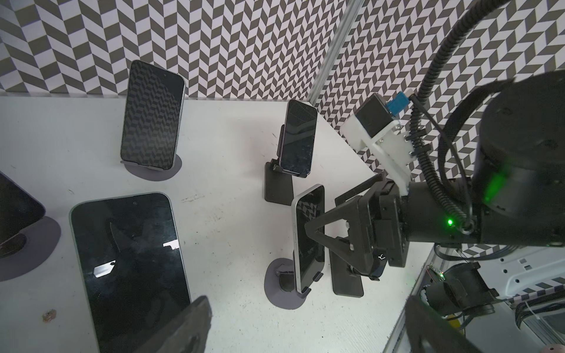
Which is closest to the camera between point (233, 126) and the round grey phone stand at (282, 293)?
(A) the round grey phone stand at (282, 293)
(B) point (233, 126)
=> A
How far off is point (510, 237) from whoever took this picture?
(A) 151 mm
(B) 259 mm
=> A
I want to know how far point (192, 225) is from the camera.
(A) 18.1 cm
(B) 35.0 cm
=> B
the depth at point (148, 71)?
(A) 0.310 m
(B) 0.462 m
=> A
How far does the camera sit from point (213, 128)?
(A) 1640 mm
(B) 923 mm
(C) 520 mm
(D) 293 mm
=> C
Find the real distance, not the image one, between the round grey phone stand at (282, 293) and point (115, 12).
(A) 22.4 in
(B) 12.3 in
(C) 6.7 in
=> A
